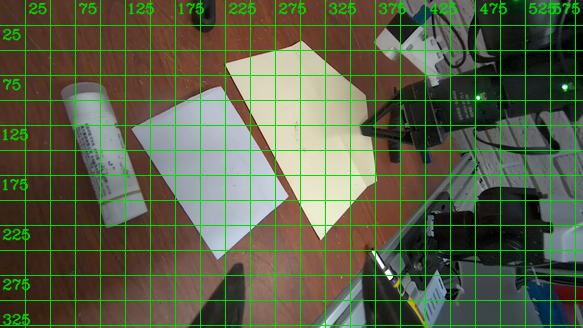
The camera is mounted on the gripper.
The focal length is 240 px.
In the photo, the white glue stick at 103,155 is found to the left of the gripper.
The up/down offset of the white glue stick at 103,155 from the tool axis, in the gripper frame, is 4 millimeters up.
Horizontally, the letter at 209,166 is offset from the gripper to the left.
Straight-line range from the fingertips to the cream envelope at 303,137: 217 millimeters.
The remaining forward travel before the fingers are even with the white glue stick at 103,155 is 82 millimeters.
